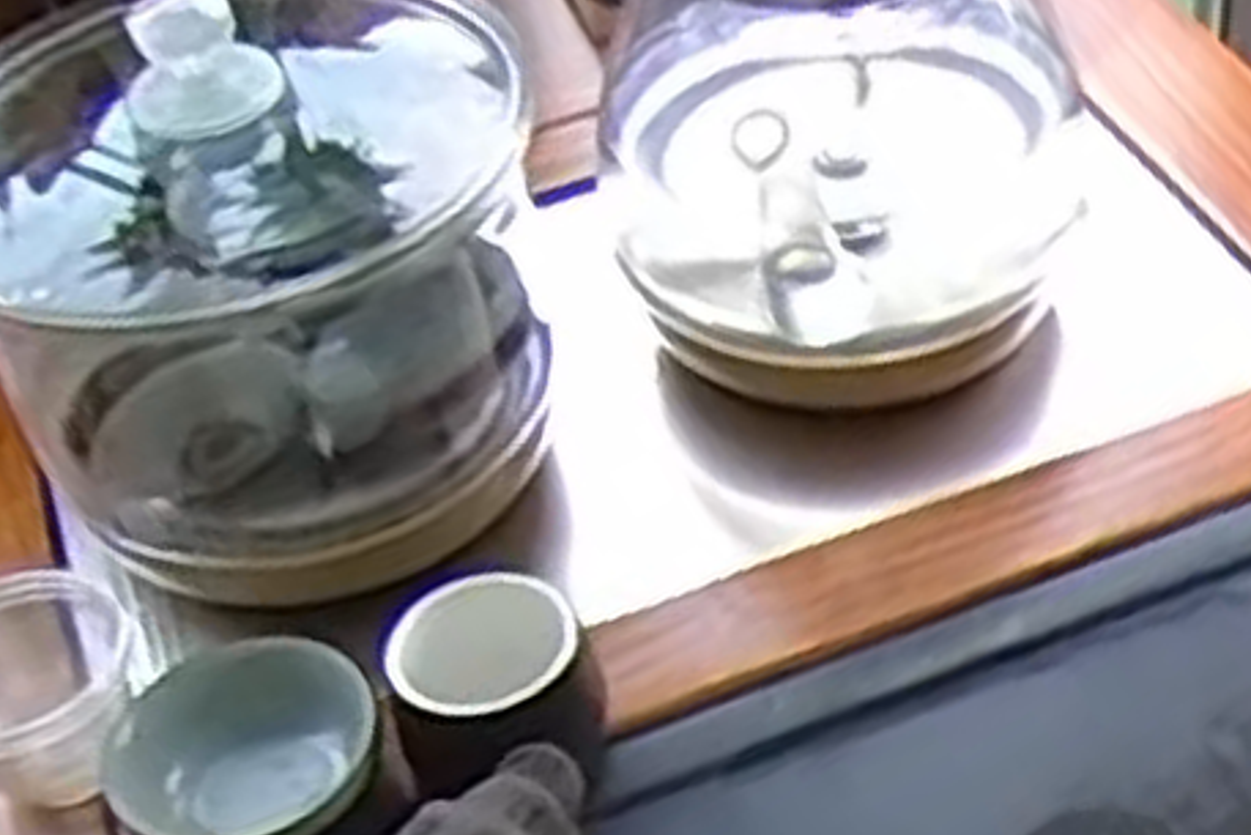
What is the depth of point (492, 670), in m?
0.462
